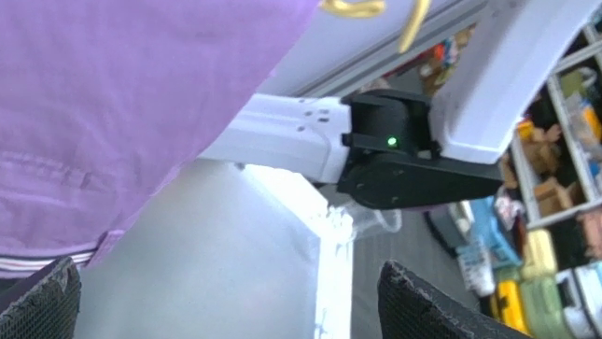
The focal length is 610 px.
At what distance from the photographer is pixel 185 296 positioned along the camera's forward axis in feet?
2.238

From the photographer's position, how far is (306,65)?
2.737ft

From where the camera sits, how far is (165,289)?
66.1 centimetres

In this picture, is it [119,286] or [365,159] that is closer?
[365,159]

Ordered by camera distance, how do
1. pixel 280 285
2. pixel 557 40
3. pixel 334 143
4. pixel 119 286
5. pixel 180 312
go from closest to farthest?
pixel 557 40 < pixel 334 143 < pixel 119 286 < pixel 180 312 < pixel 280 285

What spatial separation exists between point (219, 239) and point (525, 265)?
12.072ft

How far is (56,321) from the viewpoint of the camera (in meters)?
0.123

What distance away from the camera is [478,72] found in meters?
0.459

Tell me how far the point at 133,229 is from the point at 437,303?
585 mm

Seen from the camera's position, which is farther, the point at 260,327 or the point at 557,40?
the point at 260,327

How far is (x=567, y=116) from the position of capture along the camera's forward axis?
463.3cm

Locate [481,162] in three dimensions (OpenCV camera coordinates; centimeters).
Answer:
(14.2, -0.5, 50.8)

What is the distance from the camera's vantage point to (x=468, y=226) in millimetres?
3968

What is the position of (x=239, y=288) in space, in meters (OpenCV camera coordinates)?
(-0.081, 0.153, 0.770)

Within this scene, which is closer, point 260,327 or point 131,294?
point 131,294

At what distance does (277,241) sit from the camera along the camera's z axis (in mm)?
884

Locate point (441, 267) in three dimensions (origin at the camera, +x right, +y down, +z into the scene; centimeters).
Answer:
(83.0, 59.3, 373.6)

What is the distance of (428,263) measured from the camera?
11.776 feet

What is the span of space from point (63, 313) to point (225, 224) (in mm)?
677

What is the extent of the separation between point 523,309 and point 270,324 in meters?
3.502

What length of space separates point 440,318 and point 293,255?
2.648 feet

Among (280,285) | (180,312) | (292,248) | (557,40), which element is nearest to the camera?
(557,40)

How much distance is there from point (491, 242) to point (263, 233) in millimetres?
3394
